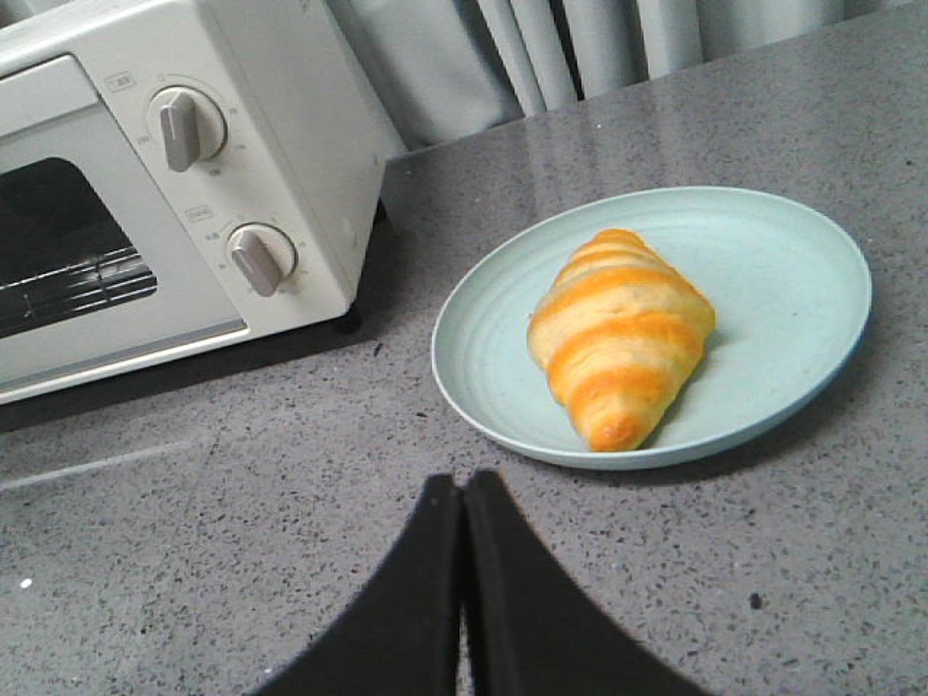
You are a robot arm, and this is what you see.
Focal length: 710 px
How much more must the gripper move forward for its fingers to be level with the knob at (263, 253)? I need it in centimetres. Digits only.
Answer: 27.7
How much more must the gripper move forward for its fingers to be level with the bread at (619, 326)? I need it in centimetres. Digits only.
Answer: 18.1
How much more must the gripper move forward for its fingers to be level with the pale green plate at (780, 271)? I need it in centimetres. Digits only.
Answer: 23.9
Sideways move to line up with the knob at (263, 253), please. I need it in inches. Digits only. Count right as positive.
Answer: -4.2
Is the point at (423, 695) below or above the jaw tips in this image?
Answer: below
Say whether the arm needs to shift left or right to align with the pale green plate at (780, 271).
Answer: right
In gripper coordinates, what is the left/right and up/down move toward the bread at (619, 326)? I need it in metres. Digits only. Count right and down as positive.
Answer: [+0.065, +0.032]
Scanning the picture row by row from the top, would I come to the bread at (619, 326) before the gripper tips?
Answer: yes
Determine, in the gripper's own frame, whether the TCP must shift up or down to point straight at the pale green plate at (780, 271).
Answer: down
